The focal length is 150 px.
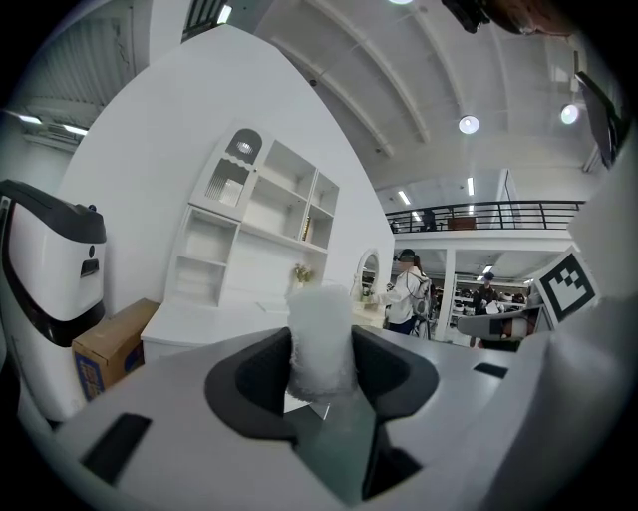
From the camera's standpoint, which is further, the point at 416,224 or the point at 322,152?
the point at 416,224

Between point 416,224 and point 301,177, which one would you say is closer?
point 301,177

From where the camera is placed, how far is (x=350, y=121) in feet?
11.88

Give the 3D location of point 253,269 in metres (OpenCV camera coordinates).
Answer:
(-0.487, 0.100, 1.049)

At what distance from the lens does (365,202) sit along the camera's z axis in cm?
197.4

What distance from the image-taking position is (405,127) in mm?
3429

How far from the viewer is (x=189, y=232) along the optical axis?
75.8cm

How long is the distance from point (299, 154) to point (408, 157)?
16.736 ft

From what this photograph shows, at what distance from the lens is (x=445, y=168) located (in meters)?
3.37

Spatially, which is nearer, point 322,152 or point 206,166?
point 206,166

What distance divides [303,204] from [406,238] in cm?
400.5

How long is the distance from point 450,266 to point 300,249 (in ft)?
12.93

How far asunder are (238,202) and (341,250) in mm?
1175

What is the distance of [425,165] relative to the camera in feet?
12.32

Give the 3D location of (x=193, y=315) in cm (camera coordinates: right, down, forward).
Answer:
(-56.5, 26.7, 53.2)

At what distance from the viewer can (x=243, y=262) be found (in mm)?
999

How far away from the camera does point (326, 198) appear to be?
4.493 feet

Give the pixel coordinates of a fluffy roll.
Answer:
(322, 335)
